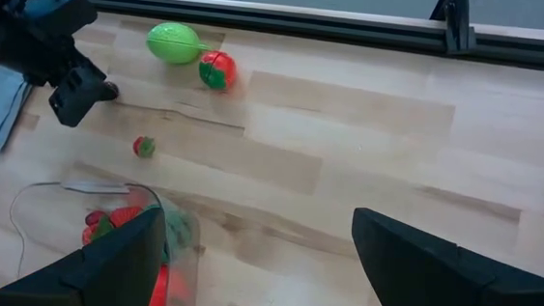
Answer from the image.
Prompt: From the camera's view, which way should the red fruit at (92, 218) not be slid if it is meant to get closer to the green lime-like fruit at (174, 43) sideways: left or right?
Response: left

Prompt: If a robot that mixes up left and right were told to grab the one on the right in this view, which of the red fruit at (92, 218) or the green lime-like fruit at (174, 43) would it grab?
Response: the red fruit

